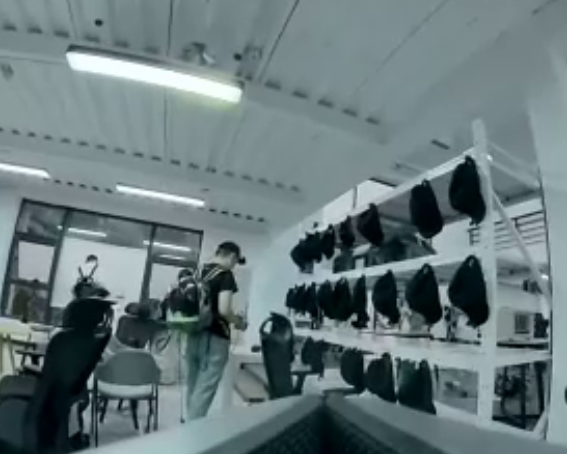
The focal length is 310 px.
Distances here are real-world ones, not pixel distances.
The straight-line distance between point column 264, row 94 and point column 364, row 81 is 79 centimeters.
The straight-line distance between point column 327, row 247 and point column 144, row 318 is 252 centimeters.
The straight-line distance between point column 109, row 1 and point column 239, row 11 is 88 centimeters.
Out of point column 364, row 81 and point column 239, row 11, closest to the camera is point column 239, row 11.
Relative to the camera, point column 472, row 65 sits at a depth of 183 centimeters.
